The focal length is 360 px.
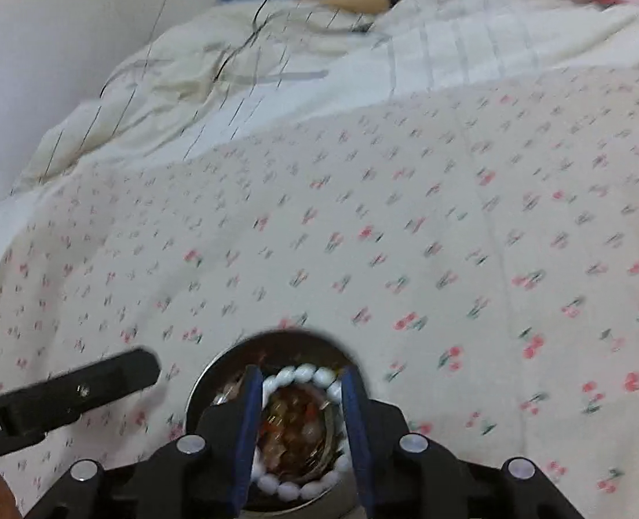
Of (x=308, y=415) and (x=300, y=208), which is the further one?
(x=300, y=208)

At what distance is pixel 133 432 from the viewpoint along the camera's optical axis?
0.711 ft

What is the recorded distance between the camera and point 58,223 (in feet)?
1.311

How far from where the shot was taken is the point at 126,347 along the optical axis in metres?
0.272

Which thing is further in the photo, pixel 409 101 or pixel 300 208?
pixel 409 101

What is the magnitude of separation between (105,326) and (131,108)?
54.6 centimetres

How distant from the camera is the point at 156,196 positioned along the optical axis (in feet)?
1.575

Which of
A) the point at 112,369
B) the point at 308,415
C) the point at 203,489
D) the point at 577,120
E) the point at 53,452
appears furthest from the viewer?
the point at 577,120

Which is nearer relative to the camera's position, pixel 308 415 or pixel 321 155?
pixel 308 415

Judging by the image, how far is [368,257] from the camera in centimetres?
25.5

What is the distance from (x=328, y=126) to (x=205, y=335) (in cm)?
29.0

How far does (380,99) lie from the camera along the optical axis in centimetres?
45.1

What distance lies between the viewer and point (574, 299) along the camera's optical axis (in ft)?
0.540

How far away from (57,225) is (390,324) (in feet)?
1.492

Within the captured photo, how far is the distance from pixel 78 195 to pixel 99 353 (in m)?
0.305

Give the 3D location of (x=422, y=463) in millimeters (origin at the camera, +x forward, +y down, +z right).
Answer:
(69, 45, 24)

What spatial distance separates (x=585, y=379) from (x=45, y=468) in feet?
1.365

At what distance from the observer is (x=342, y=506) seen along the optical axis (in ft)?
0.436

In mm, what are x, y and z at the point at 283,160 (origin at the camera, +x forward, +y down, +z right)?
(395, -113, -41)

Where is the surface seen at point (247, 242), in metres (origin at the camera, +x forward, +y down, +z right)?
(0.315, -0.015, -0.064)

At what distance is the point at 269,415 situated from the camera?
17.5 cm

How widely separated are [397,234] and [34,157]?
735 mm

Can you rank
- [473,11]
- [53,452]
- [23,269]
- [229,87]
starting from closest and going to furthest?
1. [53,452]
2. [23,269]
3. [473,11]
4. [229,87]
